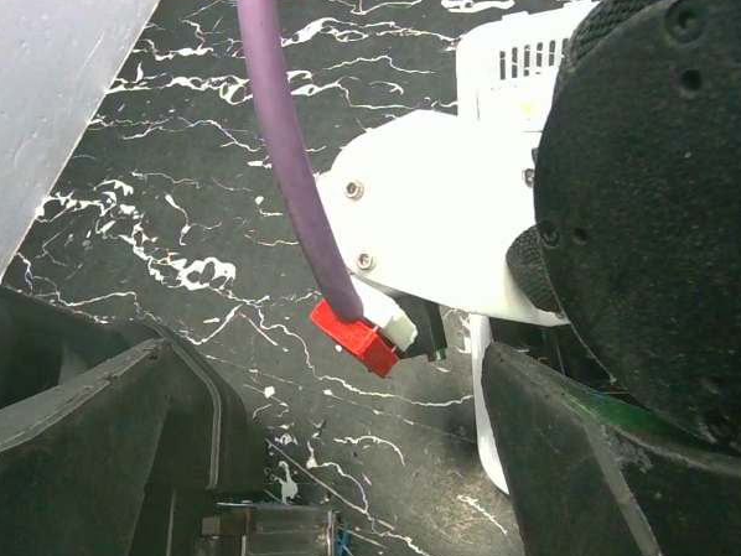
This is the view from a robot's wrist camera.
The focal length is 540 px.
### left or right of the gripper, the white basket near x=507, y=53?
right

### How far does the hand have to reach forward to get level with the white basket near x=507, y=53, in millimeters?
245

